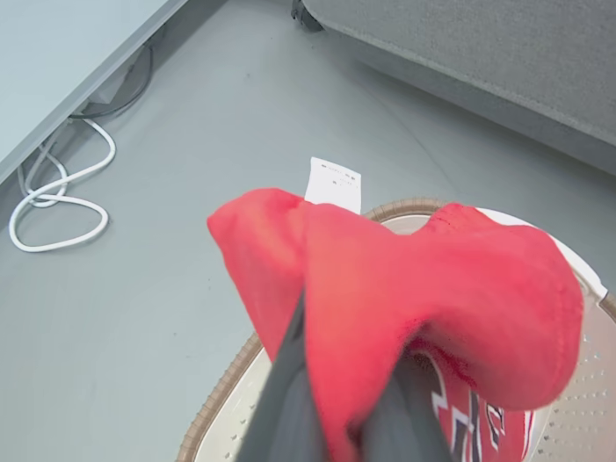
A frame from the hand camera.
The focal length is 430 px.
### I want the one farther from the camera, the basket at (583, 449) or the point at (105, 22).
the point at (105, 22)

### I want the one farther from the camera, the point at (387, 31) or the point at (74, 285).
the point at (74, 285)

### I want the one farther from the camera, the point at (580, 173) or the point at (108, 139).
the point at (108, 139)

### I want the one farther from the camera, the point at (67, 64) or the point at (128, 352).
the point at (67, 64)

### I want to know how far the basket at (583, 449) is from the point at (67, 64).
27.4 inches

### Can you measure the point at (580, 173) to the point at (387, 31)?
10.3 inches

